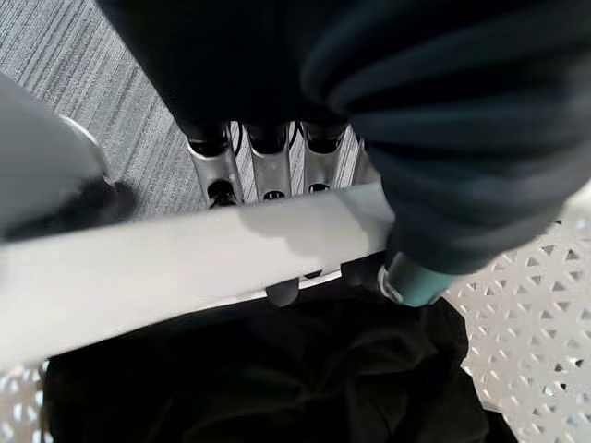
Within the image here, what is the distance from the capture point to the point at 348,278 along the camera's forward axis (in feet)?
0.412

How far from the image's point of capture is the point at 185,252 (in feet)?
0.249

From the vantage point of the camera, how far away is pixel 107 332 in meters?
0.079

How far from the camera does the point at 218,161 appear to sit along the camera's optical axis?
0.409 feet

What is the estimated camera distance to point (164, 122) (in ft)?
1.895

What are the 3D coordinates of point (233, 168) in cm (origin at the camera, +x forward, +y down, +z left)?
(13.3, -3.3, 3.2)

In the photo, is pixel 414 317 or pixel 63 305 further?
pixel 414 317

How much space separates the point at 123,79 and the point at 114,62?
37 millimetres

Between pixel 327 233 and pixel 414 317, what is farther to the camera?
pixel 414 317

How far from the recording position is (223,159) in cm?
12.6

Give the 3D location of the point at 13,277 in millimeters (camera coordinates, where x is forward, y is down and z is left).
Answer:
(68, 9, 68)

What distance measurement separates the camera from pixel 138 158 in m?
0.554

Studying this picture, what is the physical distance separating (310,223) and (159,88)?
0.055 m

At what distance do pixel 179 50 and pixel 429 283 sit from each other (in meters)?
0.085

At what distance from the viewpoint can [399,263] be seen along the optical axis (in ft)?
0.289

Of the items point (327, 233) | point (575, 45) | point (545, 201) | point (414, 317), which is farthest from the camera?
point (414, 317)

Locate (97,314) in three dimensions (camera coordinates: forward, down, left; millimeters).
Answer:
(75, 19, 53)

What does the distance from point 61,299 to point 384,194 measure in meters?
0.086

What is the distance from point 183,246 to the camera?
0.247 feet

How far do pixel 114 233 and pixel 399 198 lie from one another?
0.072 meters

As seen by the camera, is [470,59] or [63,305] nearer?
[470,59]

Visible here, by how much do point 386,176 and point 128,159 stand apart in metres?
0.609

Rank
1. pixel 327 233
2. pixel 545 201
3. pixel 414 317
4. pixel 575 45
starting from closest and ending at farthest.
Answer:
pixel 575 45 → pixel 545 201 → pixel 327 233 → pixel 414 317
